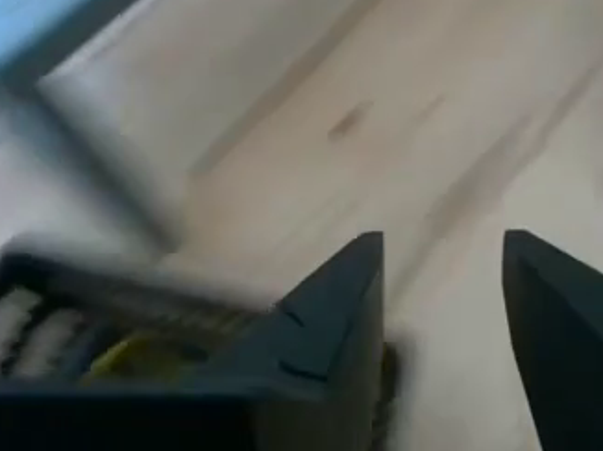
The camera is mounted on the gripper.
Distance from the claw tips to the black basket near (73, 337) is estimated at 18.3 cm.
